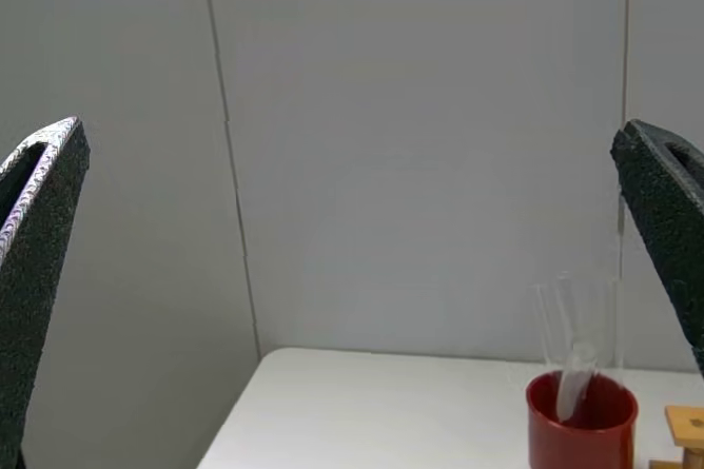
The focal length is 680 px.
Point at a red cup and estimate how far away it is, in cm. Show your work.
Pixel: (582, 449)
Edges: (529, 444), (632, 450)
Span in the image = sqrt((632 - 529)^2 + (450 - 444)^2) = 103 px
Physical span ≈ 7.4 cm
Depth = focal length * physical span / span in the image = 680 * 7.4 / 103 = 48.9 cm
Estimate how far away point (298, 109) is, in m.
0.72
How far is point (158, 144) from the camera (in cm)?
79.0
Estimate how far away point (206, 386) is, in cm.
89.4
